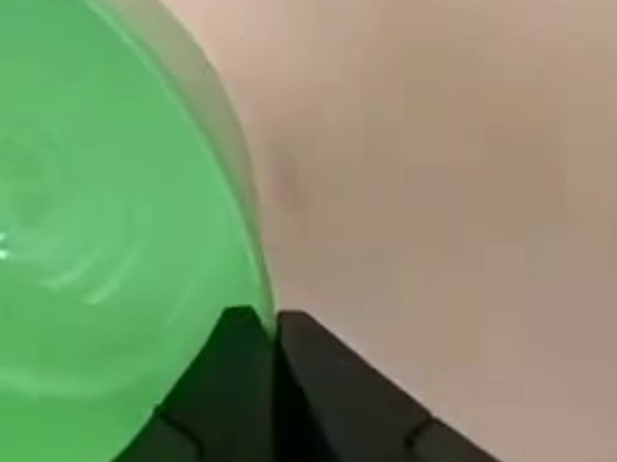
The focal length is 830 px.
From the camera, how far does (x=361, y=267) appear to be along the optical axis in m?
0.20

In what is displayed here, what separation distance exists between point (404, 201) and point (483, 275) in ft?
0.08

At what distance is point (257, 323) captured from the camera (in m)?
0.10

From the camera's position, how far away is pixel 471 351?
195mm

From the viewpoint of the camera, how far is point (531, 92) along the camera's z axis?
0.577ft

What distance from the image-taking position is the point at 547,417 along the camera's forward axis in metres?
0.19

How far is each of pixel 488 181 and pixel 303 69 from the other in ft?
0.16

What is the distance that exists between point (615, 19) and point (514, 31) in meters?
0.02

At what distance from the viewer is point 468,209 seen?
7.38 inches

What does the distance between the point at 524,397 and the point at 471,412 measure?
1.4cm

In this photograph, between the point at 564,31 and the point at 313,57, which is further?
the point at 313,57

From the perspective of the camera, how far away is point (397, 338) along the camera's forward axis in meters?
0.20

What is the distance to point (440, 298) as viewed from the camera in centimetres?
19.5

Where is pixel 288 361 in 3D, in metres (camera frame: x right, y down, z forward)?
(-0.002, 0.014, 0.089)

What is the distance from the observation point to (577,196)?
0.580 feet

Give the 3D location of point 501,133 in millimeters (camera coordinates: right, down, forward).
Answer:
(40, -21, 180)

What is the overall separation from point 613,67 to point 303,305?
0.298 feet

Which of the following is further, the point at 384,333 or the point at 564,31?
the point at 384,333

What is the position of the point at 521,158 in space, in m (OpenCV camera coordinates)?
(0.044, -0.015, 0.180)

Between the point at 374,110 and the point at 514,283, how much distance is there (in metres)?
0.05
